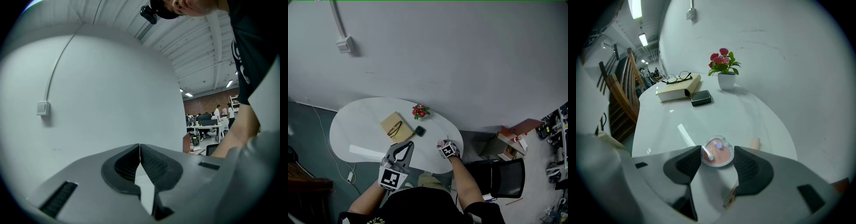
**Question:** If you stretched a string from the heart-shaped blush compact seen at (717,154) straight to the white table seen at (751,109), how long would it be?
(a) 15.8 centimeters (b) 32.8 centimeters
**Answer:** (a)

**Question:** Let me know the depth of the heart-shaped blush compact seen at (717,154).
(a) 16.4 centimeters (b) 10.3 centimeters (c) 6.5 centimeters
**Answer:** (b)

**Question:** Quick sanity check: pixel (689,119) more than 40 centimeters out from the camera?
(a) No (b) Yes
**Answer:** (a)

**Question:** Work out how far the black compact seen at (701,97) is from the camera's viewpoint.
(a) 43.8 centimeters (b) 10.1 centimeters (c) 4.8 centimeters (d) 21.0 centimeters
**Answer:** (d)

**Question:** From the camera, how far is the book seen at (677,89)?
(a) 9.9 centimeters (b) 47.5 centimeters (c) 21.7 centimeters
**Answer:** (c)

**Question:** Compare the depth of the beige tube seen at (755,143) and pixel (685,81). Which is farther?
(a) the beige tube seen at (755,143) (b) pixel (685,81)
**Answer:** (b)

